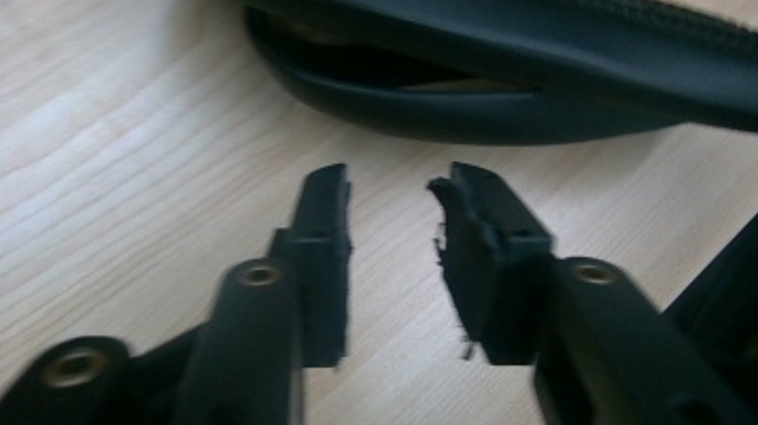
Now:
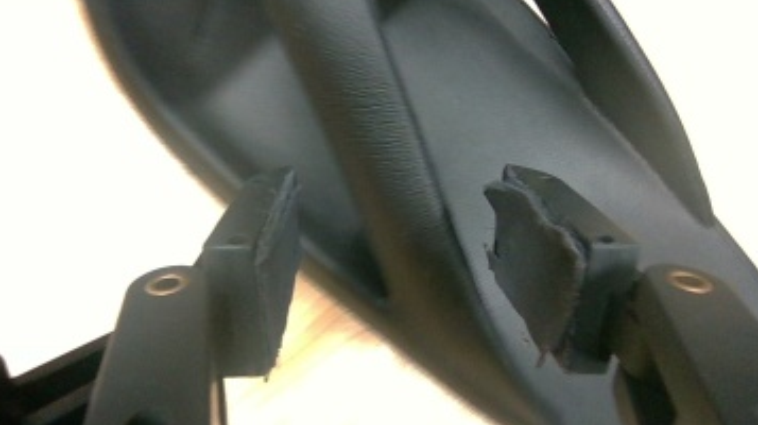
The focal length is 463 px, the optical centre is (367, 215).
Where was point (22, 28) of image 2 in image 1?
out of view
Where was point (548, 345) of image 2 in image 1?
on the gripper
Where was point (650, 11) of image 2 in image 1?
out of view
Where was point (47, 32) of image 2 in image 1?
out of view
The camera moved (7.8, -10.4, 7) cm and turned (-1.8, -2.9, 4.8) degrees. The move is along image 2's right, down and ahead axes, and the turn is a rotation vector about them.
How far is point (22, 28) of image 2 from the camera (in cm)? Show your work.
In image 1: out of view, so can't triangulate
Depth by eye ≈ 15.8 cm
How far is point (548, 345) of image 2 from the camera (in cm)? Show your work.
In image 1: it moves with the camera, so can't triangulate
Depth by eye ≈ 8.7 cm
